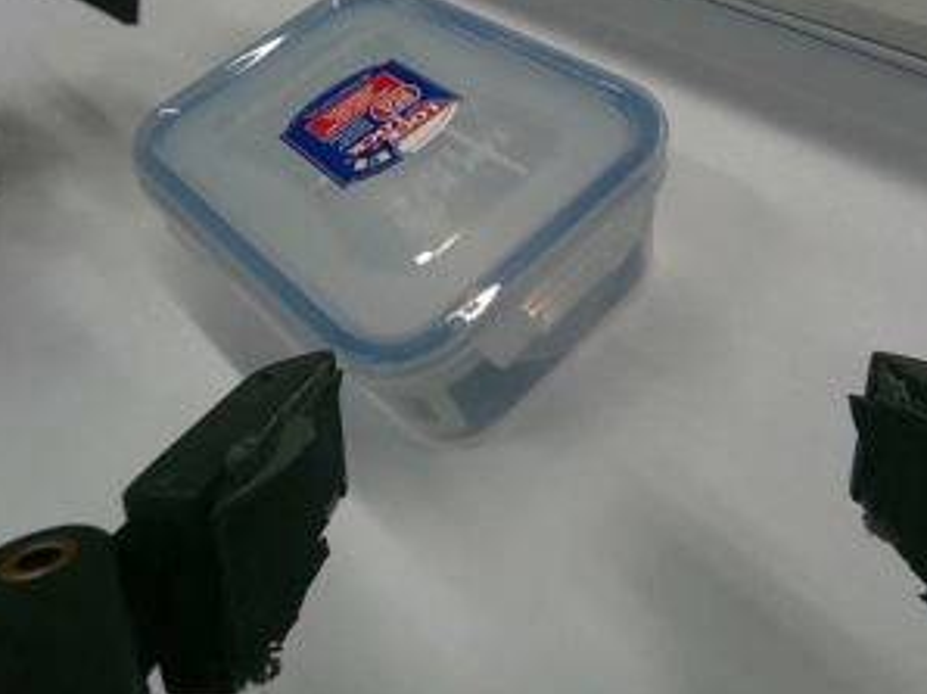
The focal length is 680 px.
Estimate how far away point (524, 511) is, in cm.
15.9
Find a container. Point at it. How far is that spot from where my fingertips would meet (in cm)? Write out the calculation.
Where the fingertips would meet: at (593, 390), depth ≈ 11.2 cm
Container: at (399, 197), depth ≈ 15.0 cm
Ahead = object depth - fingertip depth = 15.0 - 11.2 = 3.8 cm
Right of the fingertips ≈ -4.0 cm
Down from the fingertips ≈ -4.1 cm
Total distance = √(ahead² + right² + down²) = √(3.8² + (-4.0)² + (-4.1)²) = 6.9 cm
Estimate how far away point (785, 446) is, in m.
0.16
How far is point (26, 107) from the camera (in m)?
0.29
